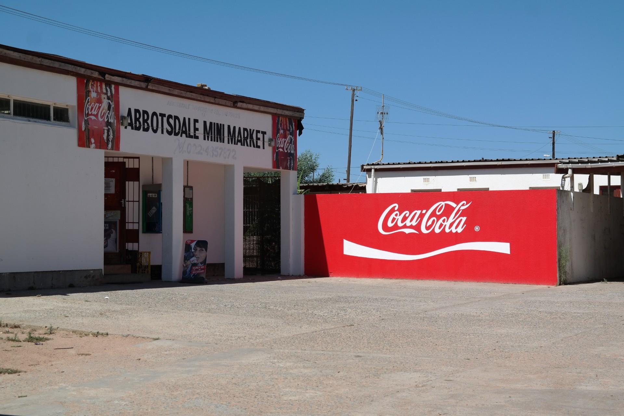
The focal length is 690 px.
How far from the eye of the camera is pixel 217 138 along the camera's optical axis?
20.4 m

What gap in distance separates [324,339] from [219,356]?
1.82 m

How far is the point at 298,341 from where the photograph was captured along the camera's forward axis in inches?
367

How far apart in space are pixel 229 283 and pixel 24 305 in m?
7.05

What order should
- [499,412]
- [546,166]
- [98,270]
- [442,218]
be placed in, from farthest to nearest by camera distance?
[546,166] → [442,218] → [98,270] → [499,412]

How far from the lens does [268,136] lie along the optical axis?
872 inches

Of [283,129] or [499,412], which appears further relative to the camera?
[283,129]

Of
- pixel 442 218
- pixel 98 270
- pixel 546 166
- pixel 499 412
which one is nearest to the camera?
pixel 499 412

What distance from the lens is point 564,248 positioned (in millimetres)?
18922

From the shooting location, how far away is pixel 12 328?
9.97 metres

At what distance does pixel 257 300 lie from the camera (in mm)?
14484

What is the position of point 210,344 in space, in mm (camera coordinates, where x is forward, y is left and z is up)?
(9148, 1349, -1801)

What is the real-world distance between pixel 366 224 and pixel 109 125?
8.39 m

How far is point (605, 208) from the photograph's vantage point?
889 inches

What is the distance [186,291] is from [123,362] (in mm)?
8370

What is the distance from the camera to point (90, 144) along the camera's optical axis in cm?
1672

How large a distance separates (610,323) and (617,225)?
14024mm

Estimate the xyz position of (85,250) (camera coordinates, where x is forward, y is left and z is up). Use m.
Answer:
(16.61, 5.45, -1.01)

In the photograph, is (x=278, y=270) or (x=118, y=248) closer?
(x=118, y=248)

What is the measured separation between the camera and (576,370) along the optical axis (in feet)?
23.7

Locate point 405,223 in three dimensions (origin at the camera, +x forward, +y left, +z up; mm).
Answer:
(20844, -2809, -456)

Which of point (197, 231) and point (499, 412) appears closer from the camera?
point (499, 412)

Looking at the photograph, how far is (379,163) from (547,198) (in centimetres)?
1328
